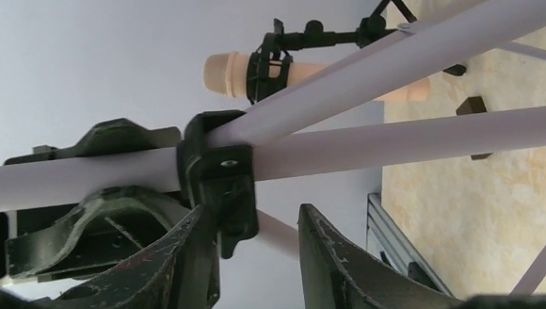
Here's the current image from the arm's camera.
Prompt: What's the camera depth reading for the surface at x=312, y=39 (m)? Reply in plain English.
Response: From where the picture was taken, the surface at x=312, y=39 is about 0.477 metres away.

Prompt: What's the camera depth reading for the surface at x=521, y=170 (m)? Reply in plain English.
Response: From where the picture was taken, the surface at x=521, y=170 is about 0.373 metres away.

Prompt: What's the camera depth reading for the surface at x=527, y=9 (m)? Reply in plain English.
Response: From where the picture was taken, the surface at x=527, y=9 is about 0.110 metres away.

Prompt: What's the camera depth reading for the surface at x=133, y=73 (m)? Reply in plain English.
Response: From where the picture was taken, the surface at x=133, y=73 is about 0.677 metres away.

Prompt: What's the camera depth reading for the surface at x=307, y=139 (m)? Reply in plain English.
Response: From where the picture was taken, the surface at x=307, y=139 is about 0.164 metres away.

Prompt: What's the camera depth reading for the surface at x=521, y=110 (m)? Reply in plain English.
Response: From where the picture was taken, the surface at x=521, y=110 is about 0.173 metres away.

